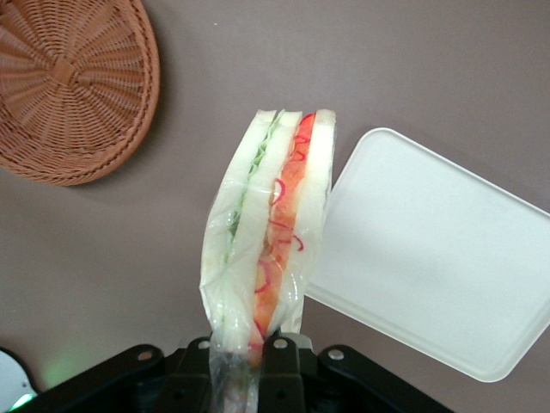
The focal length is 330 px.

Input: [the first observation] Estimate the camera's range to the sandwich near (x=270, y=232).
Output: ~141 millimeters
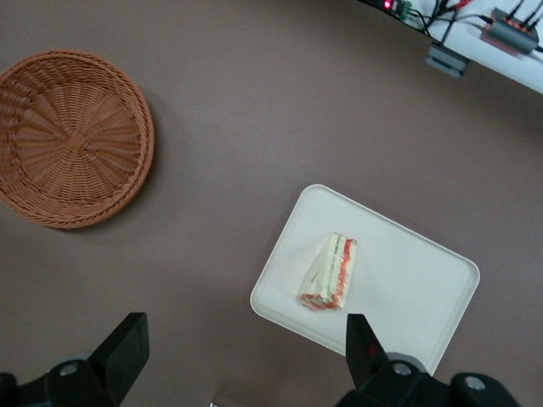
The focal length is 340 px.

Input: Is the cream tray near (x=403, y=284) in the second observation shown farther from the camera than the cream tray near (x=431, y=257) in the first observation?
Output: Yes
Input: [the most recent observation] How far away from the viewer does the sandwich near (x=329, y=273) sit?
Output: ~546 millimeters
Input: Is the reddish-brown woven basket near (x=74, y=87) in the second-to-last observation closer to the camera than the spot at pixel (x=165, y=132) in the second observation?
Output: Yes
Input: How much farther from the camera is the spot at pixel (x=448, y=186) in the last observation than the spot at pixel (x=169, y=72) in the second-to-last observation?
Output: 179 millimeters
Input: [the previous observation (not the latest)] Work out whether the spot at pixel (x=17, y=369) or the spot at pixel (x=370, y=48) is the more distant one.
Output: The spot at pixel (x=17, y=369)
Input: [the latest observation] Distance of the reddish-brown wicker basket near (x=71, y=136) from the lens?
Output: ~596 millimeters
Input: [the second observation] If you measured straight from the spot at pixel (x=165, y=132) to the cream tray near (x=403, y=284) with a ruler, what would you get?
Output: ~523 millimeters
